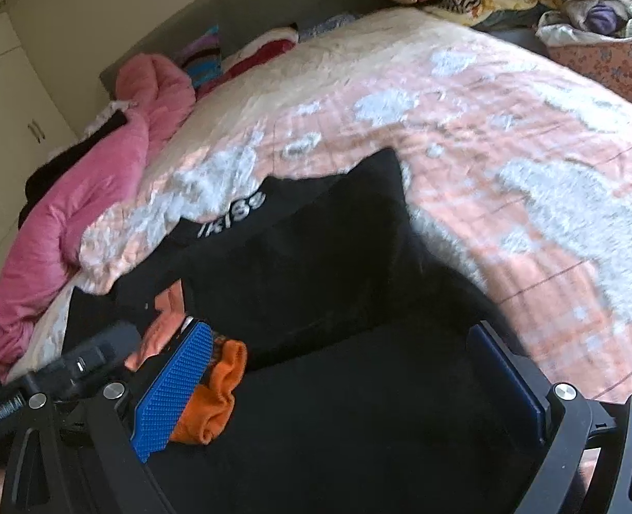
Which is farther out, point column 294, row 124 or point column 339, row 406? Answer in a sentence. That would be point column 294, row 124.
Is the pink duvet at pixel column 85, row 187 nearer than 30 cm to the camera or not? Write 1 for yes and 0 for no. 0
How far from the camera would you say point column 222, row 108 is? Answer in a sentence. Its depth is about 96.3 cm.
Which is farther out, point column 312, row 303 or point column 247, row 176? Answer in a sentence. I think point column 247, row 176.
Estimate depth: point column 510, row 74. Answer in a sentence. The depth is 32.8 cm.
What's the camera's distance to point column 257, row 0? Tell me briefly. 139.7 cm, roughly.
